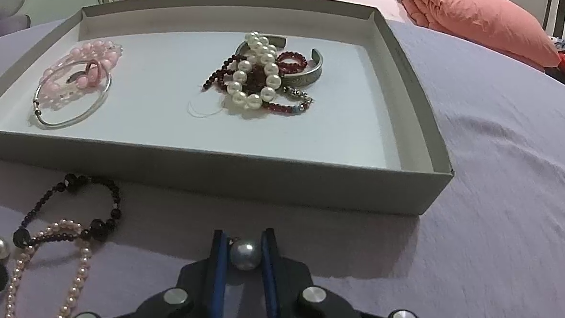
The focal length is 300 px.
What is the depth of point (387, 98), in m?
0.186
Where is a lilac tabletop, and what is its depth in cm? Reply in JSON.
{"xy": [486, 239], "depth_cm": 11.9}
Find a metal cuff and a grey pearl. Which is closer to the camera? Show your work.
Metal cuff: at (315, 70), depth ≈ 19.6 cm
Grey pearl: at (244, 255), depth ≈ 11.5 cm
Comparison: 11.5 < 19.6
Closer: grey pearl
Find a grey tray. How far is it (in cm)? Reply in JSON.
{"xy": [198, 167], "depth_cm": 12.5}
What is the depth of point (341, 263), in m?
0.120
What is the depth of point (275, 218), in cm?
13.6
